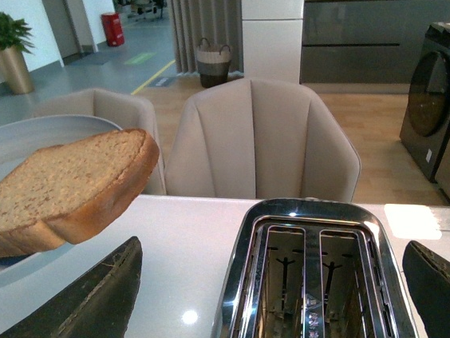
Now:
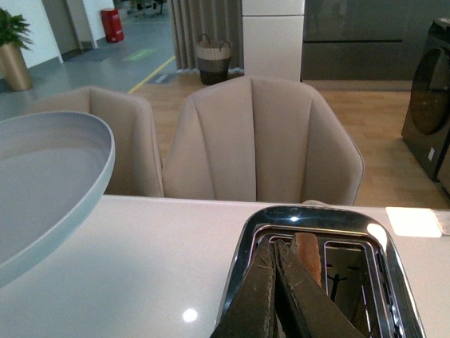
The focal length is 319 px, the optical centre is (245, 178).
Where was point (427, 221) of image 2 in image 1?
[422, 217]
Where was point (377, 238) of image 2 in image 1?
[369, 227]
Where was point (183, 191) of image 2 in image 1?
[184, 190]
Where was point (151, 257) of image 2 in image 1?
[154, 252]
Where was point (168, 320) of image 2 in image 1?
[172, 310]
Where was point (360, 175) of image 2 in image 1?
[357, 174]
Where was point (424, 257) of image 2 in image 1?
hidden
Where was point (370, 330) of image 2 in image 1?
[362, 310]
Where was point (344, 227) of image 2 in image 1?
[338, 217]
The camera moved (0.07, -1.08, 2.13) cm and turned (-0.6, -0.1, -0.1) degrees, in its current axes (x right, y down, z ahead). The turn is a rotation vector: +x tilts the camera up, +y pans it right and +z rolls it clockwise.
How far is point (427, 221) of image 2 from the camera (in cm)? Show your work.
Match in image 1: (422, 217)
Lens distortion: small
Without the rotation = (422, 217) rotated by (0.6, 0.1, 0.1) degrees = (422, 214)
Shift in y = 214 - 221 = -7 px, too small to triangulate
Depth by eye ≈ 61.3 cm
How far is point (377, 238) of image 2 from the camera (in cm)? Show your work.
Match in image 1: (369, 227)
Lens distortion: small
Without the rotation = (369, 227) rotated by (0.6, 0.1, 0.1) degrees = (369, 224)
Shift in y = 224 - 238 = -14 px
Pixels from centre = 224 - 178 = 46 px
Depth = (focal length × move down - pixels from centre × move ahead) / shift = (319 × (-1.08) - 46 × 2.13) / (-14) = (-344.52 - 97.98) / (-14) = -442.5 / (-14) = 31.6 cm
